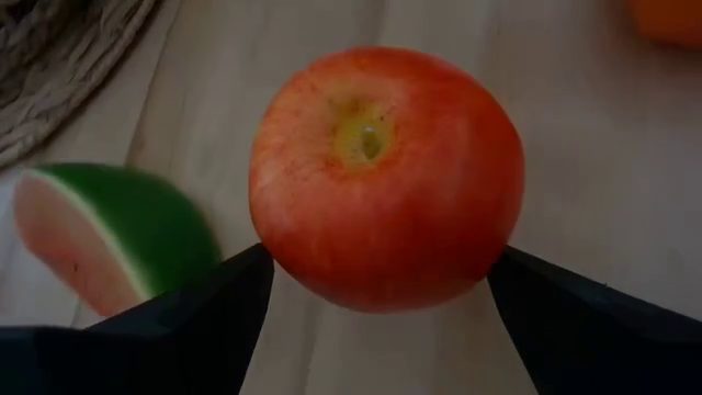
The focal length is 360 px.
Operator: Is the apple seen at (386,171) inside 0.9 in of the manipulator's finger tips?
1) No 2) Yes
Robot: 1
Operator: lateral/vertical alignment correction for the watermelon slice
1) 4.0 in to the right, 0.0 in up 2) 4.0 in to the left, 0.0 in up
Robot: 2
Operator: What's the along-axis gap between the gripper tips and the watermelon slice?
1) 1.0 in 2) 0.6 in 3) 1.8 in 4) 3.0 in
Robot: 1
